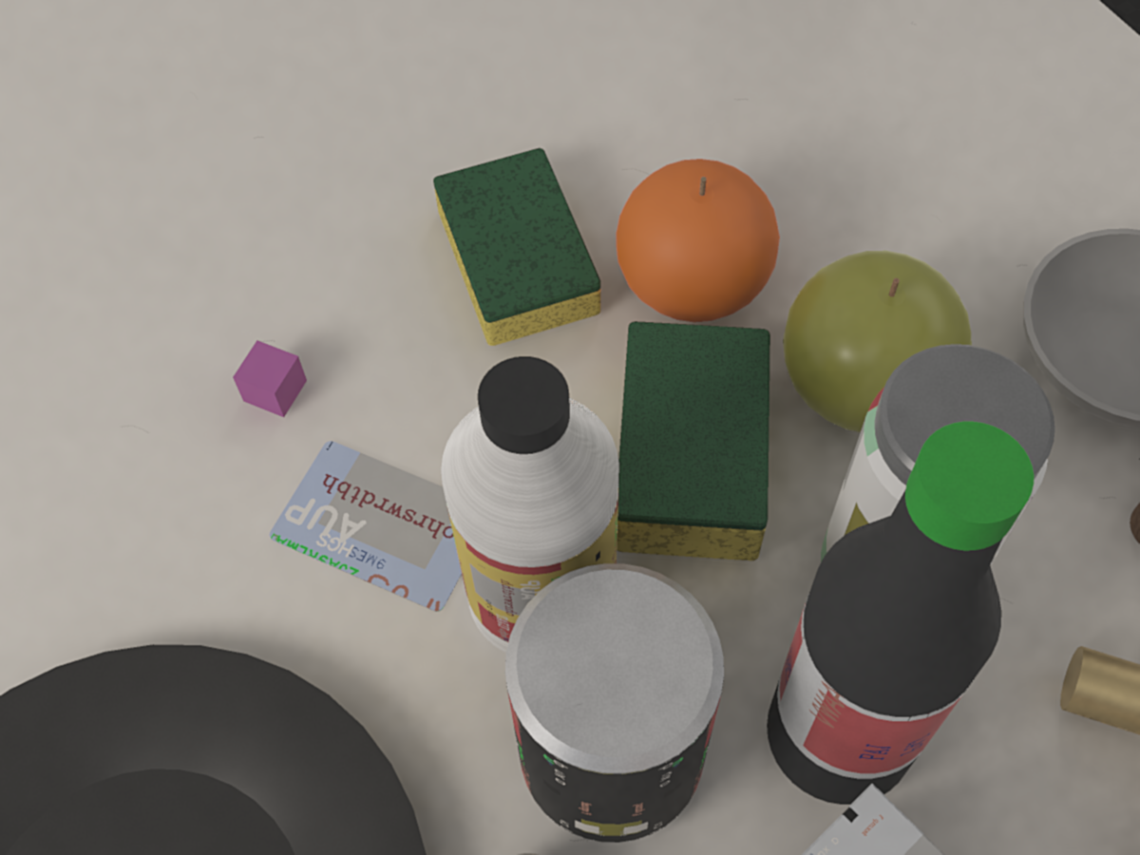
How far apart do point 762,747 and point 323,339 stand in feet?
0.912

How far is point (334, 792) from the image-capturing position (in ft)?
1.786

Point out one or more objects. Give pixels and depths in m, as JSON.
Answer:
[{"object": "bottle", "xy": [527, 491], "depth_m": 0.468}]

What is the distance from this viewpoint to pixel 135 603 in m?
0.597

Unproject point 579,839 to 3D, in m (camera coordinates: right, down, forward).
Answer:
(0.004, 0.162, 0.545)

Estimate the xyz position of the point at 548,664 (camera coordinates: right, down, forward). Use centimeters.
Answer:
(-0.7, 8.0, 46.6)

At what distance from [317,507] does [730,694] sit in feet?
0.650

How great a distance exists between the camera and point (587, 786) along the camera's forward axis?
470mm

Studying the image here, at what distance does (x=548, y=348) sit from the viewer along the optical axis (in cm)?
65.6

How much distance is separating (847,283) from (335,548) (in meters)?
0.248

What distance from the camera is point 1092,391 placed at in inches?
24.99

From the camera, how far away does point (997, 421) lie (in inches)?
18.77

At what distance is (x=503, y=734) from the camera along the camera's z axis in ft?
1.858

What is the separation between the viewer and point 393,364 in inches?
25.73

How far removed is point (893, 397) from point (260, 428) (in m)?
0.299

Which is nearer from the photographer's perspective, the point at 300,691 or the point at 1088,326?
the point at 300,691

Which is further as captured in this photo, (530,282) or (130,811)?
(530,282)

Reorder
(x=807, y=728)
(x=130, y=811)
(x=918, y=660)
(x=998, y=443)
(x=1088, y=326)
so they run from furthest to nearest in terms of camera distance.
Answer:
1. (x=1088, y=326)
2. (x=130, y=811)
3. (x=807, y=728)
4. (x=918, y=660)
5. (x=998, y=443)
